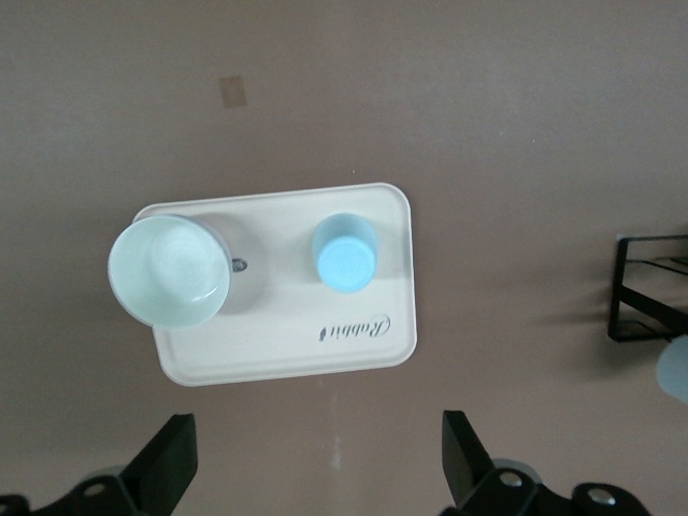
Between the point at (349, 260) and the white bowl near (173, 271), the one more in the foreground is the point at (349, 260).
The distance from the point at (591, 199) to the point at (349, 260) is 300 millimeters.
The distance from the camera to the point at (473, 124) is 447 millimeters.
The distance between the lens and the point at (282, 478) is 553 millimeters.
The camera is separated from the point at (1, 314) by 478 millimeters.
